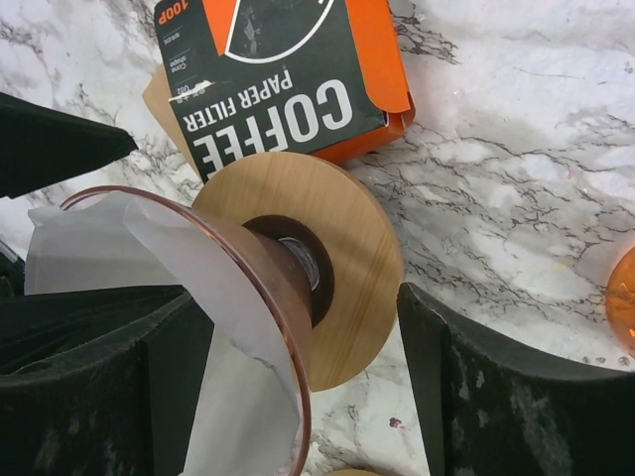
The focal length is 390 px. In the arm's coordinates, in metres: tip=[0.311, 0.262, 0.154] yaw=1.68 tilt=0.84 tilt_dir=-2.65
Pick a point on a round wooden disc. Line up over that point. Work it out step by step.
Round wooden disc: pixel (301, 187)
Going straight down, the gripper lands at: (334, 276)
Error right in the image: about -0.015 m
Error up in the image: about 0.041 m
Image right, in the arm's axes = (cos(yaw), sin(yaw)) = (cos(1.68), sin(1.68)) = (-0.109, 0.994)
Image up, in the arm's axes = (-sin(yaw), cos(yaw)) = (-0.994, -0.109)
Move = error right * image right + error up * image up = -0.015 * (-0.109, 0.994) + 0.041 * (-0.994, -0.109) = (-0.039, -0.019) m
Goal = tip + move = (0.311, 0.262) + (-0.039, -0.019) = (0.272, 0.243) m
Length of the move = sqrt((-0.039)^2 + (-0.019)^2) = 0.043 m
Already lined up (within 0.02 m)? 0.043 >= 0.02, so no
